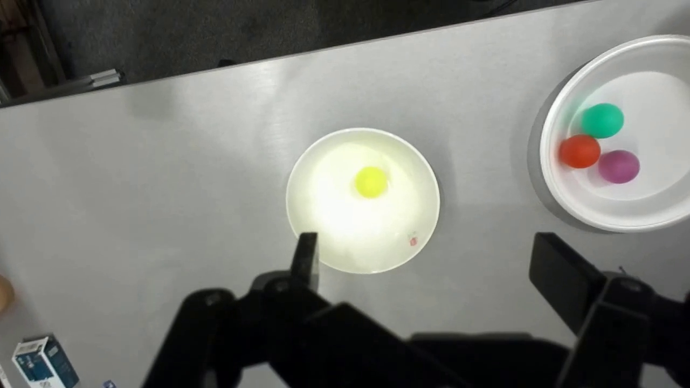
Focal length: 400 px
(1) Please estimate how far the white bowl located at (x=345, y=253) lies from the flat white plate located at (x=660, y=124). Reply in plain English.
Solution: Looks like 402 mm.
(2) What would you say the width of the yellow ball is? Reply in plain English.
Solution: It's about 41 mm across.
